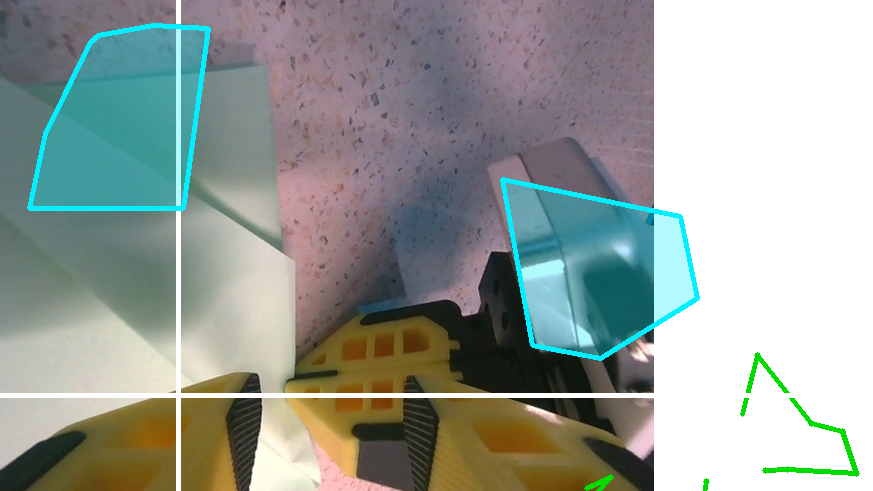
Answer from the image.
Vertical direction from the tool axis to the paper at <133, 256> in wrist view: Up.
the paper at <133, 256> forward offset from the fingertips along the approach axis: 22 millimeters.
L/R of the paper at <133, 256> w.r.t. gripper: Left.
